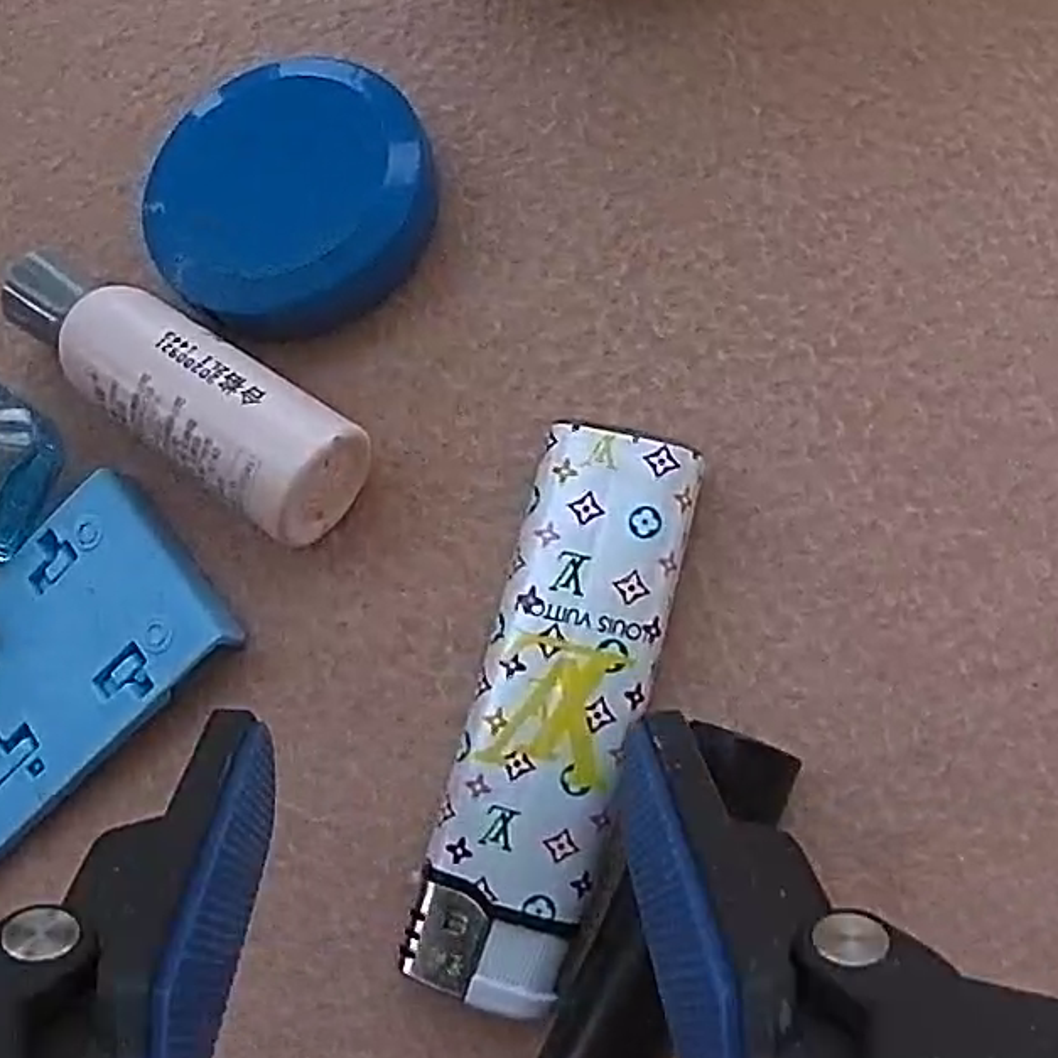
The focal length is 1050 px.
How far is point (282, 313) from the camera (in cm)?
16.1
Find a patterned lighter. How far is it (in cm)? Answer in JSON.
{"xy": [579, 648], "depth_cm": 13.6}
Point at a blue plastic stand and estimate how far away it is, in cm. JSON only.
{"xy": [32, 697], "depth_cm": 15.5}
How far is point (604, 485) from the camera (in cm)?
14.1
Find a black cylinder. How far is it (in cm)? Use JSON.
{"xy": [616, 1020], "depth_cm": 11.8}
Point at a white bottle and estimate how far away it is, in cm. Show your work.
Position in the image: (191, 417)
Edge pixels: (143, 442), (215, 336)
Apparent span = sqrt((215 - 143)^2 + (442 - 336)^2) = 128 px
True span: about 1.9 cm
Distance from the camera = focal length * true span / apparent span = 1050 * 1.9 / 128 = 15.6 cm
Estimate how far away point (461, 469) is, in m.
0.157
